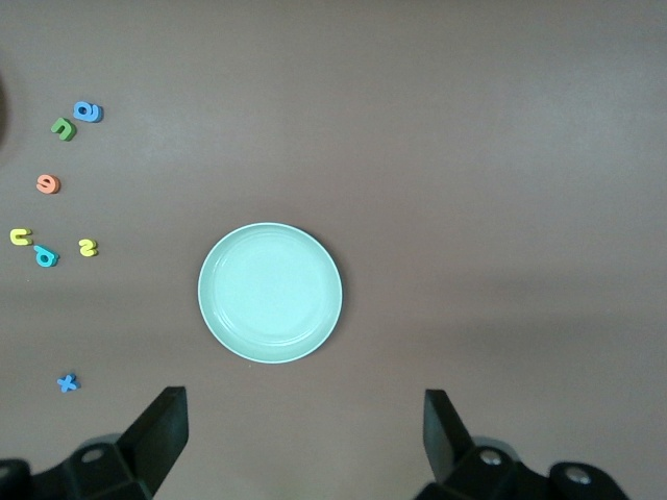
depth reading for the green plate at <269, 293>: 575 millimetres.
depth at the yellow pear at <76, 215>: No yellow pear in view.
